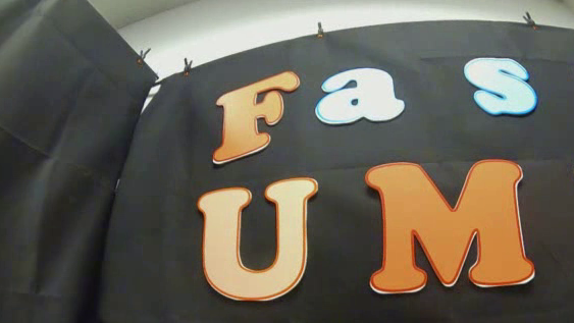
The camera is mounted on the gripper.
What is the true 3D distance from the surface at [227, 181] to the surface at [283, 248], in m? 0.276 m
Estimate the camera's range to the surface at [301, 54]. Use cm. 106.8 cm
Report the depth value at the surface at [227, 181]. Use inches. 34.4 in
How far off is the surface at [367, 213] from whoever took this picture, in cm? 68.8 cm
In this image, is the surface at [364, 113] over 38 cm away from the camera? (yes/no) yes
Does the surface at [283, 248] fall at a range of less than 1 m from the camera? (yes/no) yes
